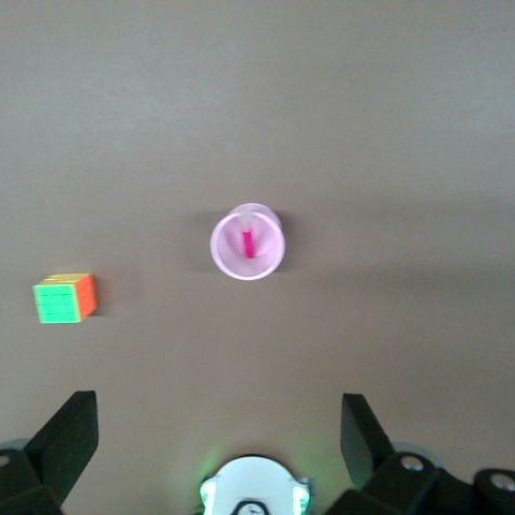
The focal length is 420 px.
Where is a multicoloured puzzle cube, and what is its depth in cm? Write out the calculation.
Location: (64, 297)
Endpoints: (36, 299), (96, 296)
Size in pixels = √((96 − 36)² + (299 − 296)²) = 60 px
True size ≈ 8.5 cm
Depth = focal length × true size ÷ size in pixels = 420 × 8.5 ÷ 60 = 59.5 cm
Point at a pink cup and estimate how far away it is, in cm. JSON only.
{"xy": [234, 262], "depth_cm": 57.2}
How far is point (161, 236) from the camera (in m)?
0.629
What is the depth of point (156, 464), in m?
0.740
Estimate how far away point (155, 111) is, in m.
0.582
